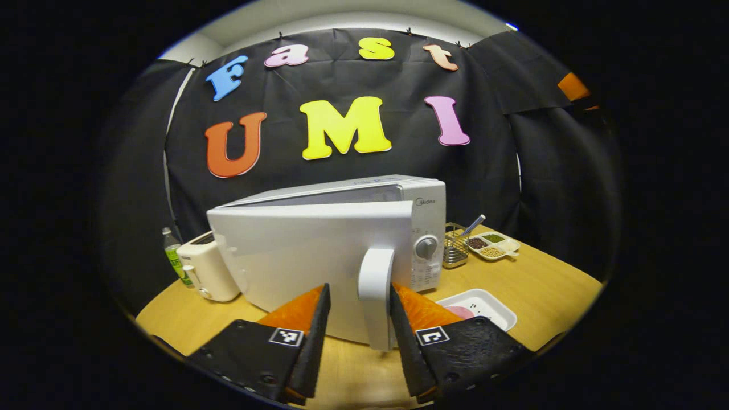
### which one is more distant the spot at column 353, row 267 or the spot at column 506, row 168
Comparing how far the spot at column 353, row 267 and the spot at column 506, row 168 are from the camera, the farther is the spot at column 506, row 168.

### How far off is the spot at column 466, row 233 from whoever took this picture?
Seen from the camera, the spot at column 466, row 233 lies at a depth of 15.0 inches.

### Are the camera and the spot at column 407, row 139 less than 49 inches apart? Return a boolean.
True

